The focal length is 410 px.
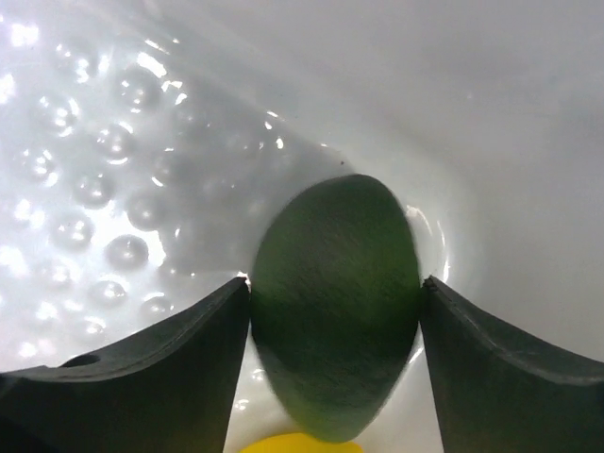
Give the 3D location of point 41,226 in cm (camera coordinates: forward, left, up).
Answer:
(15.0, 9.0, 0.0)

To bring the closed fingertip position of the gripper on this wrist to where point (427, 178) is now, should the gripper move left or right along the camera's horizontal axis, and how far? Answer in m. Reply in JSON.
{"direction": "right", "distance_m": 0.038}

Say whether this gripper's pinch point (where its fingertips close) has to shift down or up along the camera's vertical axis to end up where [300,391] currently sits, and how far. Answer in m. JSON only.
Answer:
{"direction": "down", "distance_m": 0.033}

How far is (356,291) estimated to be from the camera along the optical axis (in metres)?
0.12

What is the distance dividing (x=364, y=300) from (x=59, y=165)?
0.358 feet

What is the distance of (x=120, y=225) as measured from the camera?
15.4 centimetres

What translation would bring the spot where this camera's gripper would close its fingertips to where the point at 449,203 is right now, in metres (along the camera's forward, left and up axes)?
(0.016, -0.049, 0.030)

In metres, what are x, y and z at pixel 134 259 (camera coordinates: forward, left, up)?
(0.160, 0.063, -0.012)

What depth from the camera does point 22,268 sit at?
15.5 centimetres

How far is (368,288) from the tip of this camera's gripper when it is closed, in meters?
0.03

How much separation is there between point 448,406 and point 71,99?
0.476 feet

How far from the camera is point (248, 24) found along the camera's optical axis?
0.417 ft

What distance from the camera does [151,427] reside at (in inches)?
2.88

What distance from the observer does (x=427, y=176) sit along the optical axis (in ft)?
0.52

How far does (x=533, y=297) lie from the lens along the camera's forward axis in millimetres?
188

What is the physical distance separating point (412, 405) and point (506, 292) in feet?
0.23

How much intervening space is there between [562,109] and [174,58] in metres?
0.15

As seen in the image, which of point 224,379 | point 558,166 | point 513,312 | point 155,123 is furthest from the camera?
point 513,312

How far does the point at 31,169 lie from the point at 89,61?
4.1cm

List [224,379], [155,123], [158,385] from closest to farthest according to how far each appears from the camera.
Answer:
[158,385]
[224,379]
[155,123]

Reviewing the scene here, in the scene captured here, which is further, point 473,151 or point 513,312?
point 513,312

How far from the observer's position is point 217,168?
150 mm

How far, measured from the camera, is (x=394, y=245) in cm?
13.1

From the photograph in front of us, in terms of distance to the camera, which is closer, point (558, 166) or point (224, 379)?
point (224, 379)

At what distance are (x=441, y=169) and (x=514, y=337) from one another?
0.09 metres

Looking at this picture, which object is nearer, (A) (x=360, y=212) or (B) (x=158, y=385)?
(B) (x=158, y=385)

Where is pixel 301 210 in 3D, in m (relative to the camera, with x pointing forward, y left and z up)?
(0.135, 0.000, 0.005)
